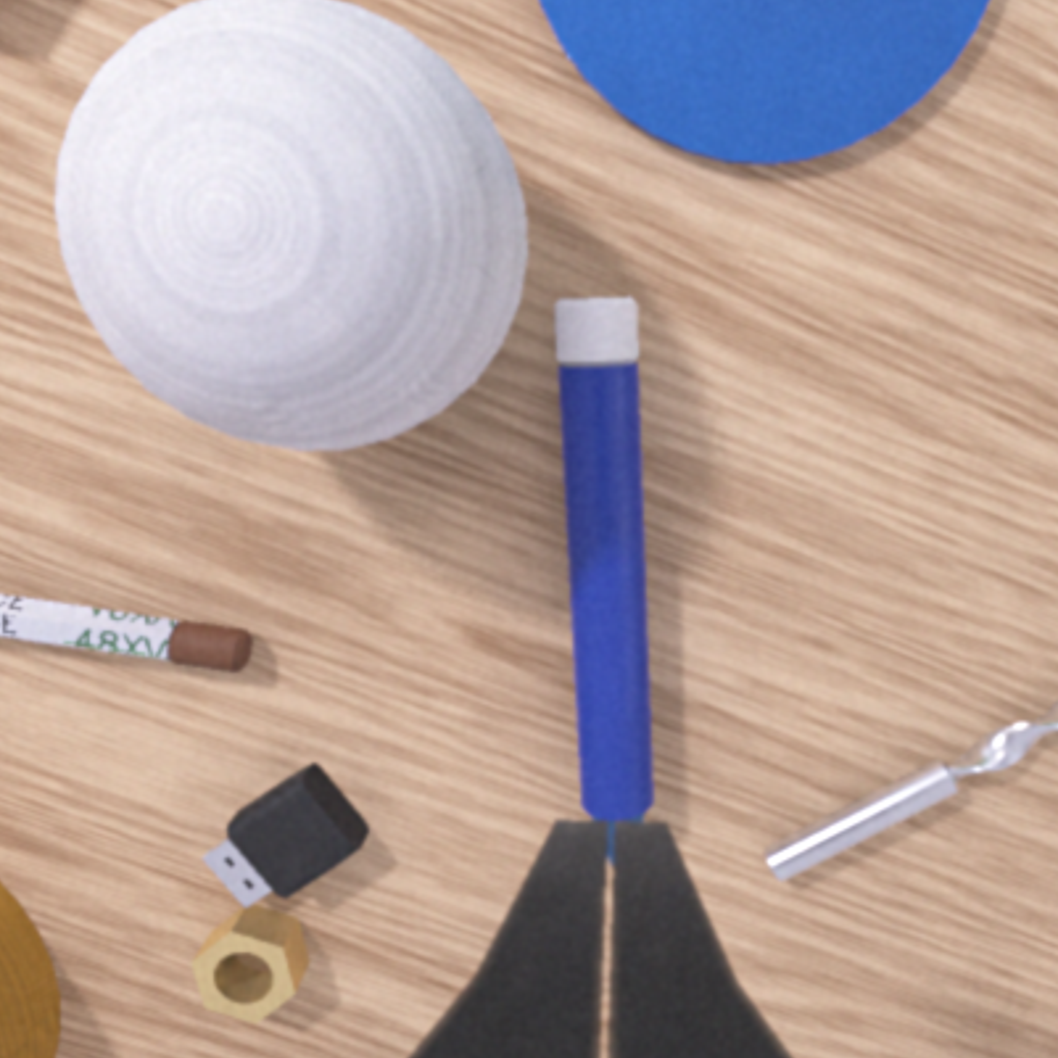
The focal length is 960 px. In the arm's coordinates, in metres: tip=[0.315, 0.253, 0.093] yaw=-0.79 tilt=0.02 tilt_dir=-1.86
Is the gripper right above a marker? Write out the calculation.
Marker: pixel (605, 555)
Going straight down, the gripper lands at: (614, 627)
Error right in the picture: about -0.003 m
Error up in the picture: about 0.014 m
Picture right, in the arm's axes = (cos(yaw), sin(yaw)) = (cos(-0.79), sin(-0.79)) = (0.704, -0.710)
Picture up, in the arm's axes = (-sin(yaw), cos(yaw)) = (0.710, 0.704)
Move = error right * picture right + error up * picture up = -0.003 * (0.704, -0.710) + 0.014 * (0.710, 0.704) = (0.008, 0.012) m
Target = tip + move = (0.315, 0.253) + (0.008, 0.012) = (0.323, 0.265) m
Distance to move = sqrt(0.008^2 + 0.012^2) = 0.014 m
Lined up (within 0.02 m)? 0.014 < 0.02, so yes
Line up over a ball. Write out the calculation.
Ball: pixel (291, 220)
Going straight down, the gripper lands at: (614, 627)
Error right in the picture: about -0.041 m
Error up in the picture: about 0.069 m
Picture right, in the arm's axes = (cos(yaw), sin(yaw)) = (cos(-0.79), sin(-0.79)) = (0.704, -0.710)
Picture up, in the arm's axes = (-sin(yaw), cos(yaw)) = (0.710, 0.704)
Move = error right * picture right + error up * picture up = -0.041 * (0.704, -0.710) + 0.069 * (0.710, 0.704) = (0.020, 0.078) m
Target = tip + move = (0.315, 0.253) + (0.020, 0.078) = (0.335, 0.331) m
Distance to move = sqrt(0.020^2 + 0.078^2) = 0.081 m
Lined up to begin with (within 0.02 m)? 0.081 >= 0.02, so no
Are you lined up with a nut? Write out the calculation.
Nut: pixel (241, 980)
Going straight down, the gripper lands at: (614, 627)
Error right in the picture: about -0.078 m
Error up in the picture: about -0.086 m
Picture right, in the arm's axes = (cos(yaw), sin(yaw)) = (cos(-0.79), sin(-0.79)) = (0.704, -0.710)
Picture up, in the arm's axes = (-sin(yaw), cos(yaw)) = (0.710, 0.704)
Move = error right * picture right + error up * picture up = -0.078 * (0.704, -0.710) + (-0.086) * (0.710, 0.704) = (-0.116, -0.005) m
Target = tip + move = (0.315, 0.253) + (-0.116, -0.005) = (0.199, 0.248) m
Distance to move = sqrt((-0.116)^2 + (-0.005)^2) = 0.116 m
Lined up (within 0.02 m)? 0.116 >= 0.02, so no
